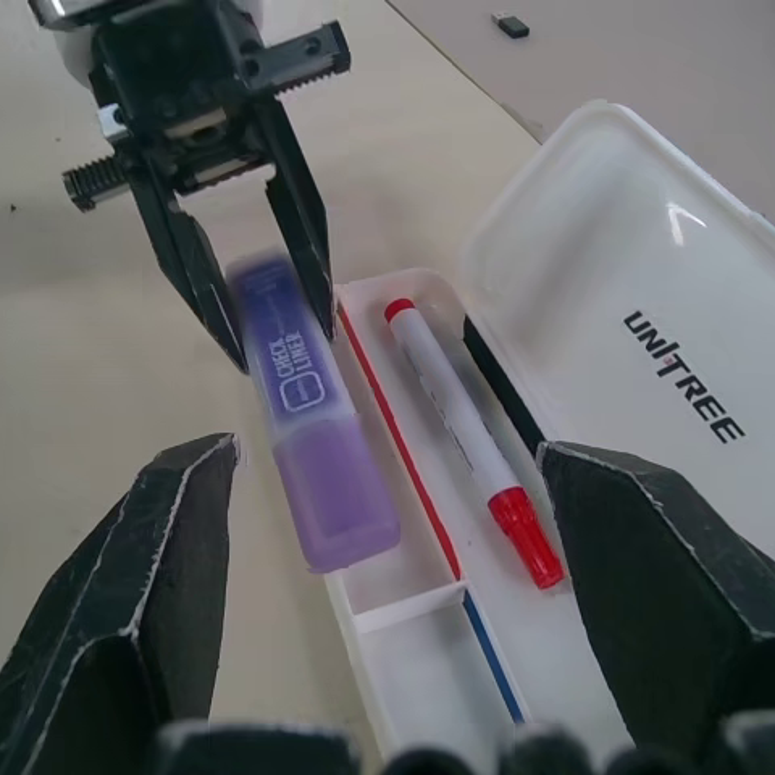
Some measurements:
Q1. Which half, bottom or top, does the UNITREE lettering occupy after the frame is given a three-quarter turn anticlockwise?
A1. Bottom

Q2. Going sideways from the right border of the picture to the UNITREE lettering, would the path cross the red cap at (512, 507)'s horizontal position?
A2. No

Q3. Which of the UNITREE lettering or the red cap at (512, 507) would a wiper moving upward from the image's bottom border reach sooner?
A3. The red cap

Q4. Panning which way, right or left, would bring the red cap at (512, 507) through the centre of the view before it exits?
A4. Right

